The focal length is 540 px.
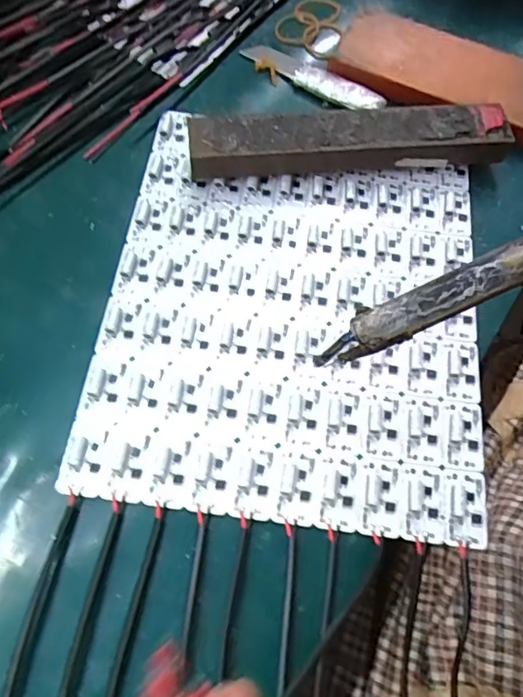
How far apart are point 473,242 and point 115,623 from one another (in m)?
0.274

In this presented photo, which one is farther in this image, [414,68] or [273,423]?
[414,68]

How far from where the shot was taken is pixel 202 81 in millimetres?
365

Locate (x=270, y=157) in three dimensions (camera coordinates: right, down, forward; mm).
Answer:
(6, -111, 311)

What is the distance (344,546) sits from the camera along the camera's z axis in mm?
243

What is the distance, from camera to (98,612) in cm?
23.0

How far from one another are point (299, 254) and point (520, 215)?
142 mm

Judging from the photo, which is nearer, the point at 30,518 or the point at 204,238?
the point at 30,518

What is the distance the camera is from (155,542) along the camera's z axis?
0.241m

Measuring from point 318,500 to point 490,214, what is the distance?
20.7cm

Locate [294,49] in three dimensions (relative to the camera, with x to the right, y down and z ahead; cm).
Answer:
(2.3, -21.0, 37.5)

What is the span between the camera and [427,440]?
10.39 inches

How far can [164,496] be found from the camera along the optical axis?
24.8 cm

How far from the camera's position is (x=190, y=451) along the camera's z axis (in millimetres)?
258

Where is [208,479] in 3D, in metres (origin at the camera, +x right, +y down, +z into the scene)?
(-0.025, 0.061, 0.251)

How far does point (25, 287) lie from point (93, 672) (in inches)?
7.48

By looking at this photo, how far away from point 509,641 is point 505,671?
0.046ft

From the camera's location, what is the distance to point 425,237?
0.316 metres

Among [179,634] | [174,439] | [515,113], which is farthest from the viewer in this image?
[515,113]

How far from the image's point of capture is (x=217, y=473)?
0.253m

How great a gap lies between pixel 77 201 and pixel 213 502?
19.4cm

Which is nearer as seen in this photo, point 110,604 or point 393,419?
point 110,604

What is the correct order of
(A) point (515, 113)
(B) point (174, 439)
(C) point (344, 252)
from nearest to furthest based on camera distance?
(B) point (174, 439) → (C) point (344, 252) → (A) point (515, 113)
